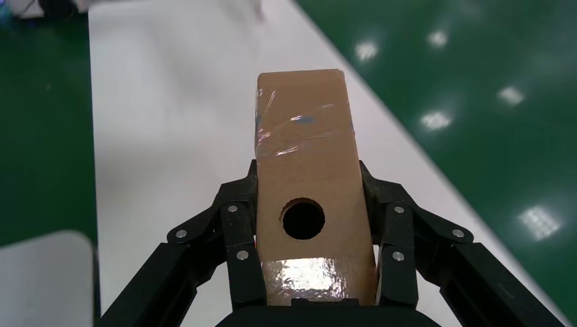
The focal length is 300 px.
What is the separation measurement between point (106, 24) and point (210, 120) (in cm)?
44.1

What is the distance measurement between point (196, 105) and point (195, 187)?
0.633ft

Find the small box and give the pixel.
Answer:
[306,157]

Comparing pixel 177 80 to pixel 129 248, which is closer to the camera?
pixel 129 248

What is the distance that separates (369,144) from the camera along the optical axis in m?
0.570

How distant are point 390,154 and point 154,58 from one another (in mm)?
562

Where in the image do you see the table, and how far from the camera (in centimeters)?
[170,102], 60.1 centimeters

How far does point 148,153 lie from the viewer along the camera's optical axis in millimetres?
528

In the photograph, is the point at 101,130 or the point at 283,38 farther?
the point at 283,38

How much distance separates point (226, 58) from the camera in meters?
0.688

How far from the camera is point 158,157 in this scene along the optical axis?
525 millimetres

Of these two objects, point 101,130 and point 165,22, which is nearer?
point 101,130

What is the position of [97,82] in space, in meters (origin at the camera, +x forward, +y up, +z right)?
(0.625, 0.178, -0.410)

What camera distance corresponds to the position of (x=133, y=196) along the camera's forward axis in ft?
1.571

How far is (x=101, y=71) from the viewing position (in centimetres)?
64.6

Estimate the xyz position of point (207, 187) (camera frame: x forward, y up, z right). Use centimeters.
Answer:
(49.5, -3.4, -13.8)

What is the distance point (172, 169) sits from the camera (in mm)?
511

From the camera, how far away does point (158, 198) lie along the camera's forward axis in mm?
479

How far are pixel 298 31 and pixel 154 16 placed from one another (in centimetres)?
38.1
